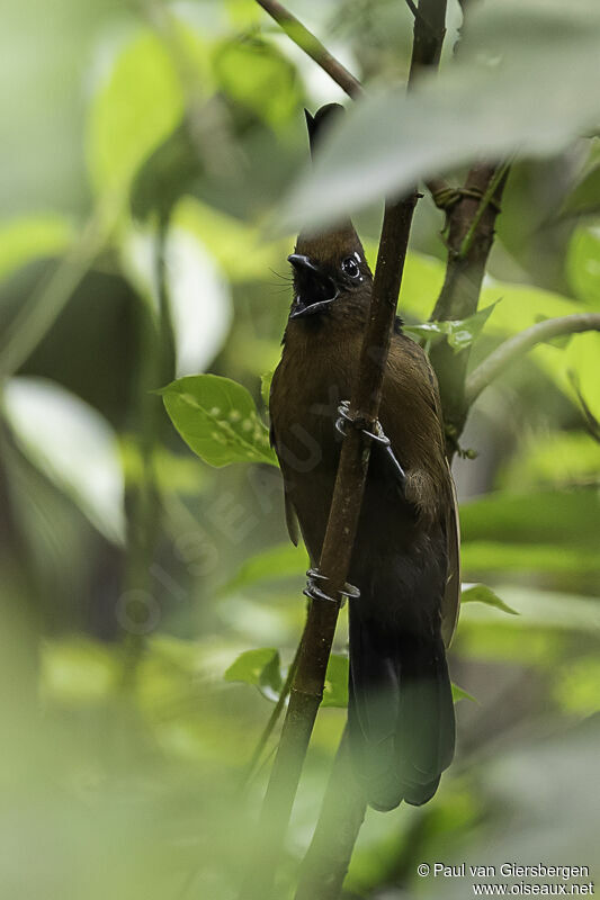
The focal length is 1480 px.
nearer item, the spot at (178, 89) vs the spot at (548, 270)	the spot at (178, 89)
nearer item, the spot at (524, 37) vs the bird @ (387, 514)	the spot at (524, 37)
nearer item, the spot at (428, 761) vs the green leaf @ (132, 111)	the spot at (428, 761)
